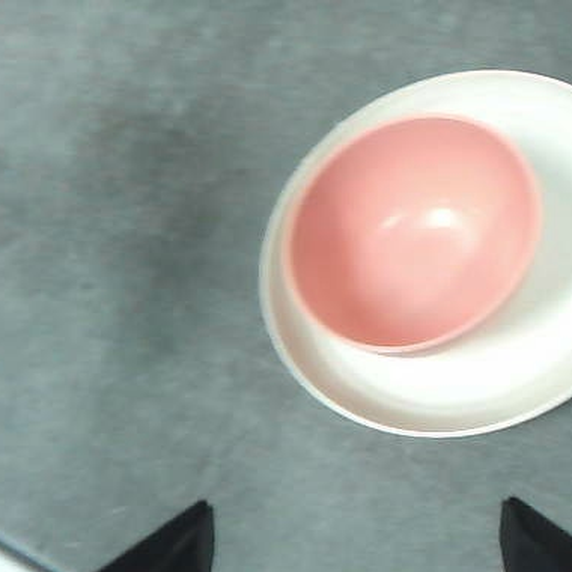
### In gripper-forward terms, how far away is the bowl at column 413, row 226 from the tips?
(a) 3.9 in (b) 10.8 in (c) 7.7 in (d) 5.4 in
b

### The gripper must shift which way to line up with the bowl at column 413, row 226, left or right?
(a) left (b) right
b

